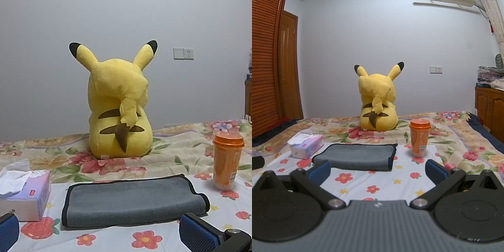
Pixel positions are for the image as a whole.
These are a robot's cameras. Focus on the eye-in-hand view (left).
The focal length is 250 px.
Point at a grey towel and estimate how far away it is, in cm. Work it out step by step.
Location: (132, 202)
Opposite edges: (62, 208), (206, 196)
Size in pixels = √((206 − 62)² + (208 − 196)²) = 144 px
Actual size ≈ 30.8 cm
Distance = focal length × actual size ÷ size in pixels = 250 × 30.8 ÷ 144 = 53.5 cm
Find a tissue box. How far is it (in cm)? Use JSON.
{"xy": [26, 198], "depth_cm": 49.3}
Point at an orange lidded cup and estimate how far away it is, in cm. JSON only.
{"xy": [227, 161], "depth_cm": 55.9}
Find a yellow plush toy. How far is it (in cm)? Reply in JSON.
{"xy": [119, 120], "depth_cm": 86.5}
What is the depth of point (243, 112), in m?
1.97
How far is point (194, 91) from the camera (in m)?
1.90
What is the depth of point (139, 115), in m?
0.92
